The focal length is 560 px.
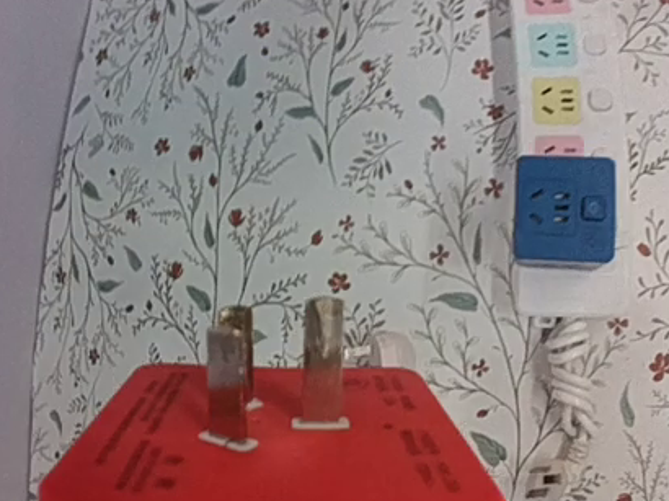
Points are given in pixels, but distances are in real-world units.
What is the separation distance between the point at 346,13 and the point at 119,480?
1.455 feet

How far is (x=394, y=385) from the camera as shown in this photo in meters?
0.109

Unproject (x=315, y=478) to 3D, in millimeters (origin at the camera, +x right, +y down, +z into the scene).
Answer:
(-2, 31, 72)

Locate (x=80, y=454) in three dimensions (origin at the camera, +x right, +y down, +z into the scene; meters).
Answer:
(-0.035, 0.030, 0.070)

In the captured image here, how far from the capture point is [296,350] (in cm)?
43.2

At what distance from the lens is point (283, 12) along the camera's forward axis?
1.518ft

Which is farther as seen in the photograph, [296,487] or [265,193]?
[265,193]

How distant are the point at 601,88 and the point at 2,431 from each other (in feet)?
2.033

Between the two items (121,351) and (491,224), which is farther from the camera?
(121,351)

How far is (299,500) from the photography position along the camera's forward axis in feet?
0.217

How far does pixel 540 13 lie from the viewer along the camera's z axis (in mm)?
360

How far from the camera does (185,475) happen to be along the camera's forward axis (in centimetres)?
6.9

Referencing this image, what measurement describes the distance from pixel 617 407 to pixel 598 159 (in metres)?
0.179

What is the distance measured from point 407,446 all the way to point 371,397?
0.019 m

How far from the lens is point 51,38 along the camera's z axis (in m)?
0.507

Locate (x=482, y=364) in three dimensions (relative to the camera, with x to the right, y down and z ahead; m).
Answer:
(0.106, 0.082, 0.385)

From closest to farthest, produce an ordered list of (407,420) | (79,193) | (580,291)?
(407,420) → (580,291) → (79,193)

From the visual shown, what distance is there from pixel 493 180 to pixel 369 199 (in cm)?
9.5

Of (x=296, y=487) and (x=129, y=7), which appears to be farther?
(x=129, y=7)

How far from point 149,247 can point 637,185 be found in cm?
40.8

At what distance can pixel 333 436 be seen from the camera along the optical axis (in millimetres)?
85

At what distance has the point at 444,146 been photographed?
408mm

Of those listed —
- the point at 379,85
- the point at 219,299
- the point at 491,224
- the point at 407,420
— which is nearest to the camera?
the point at 407,420
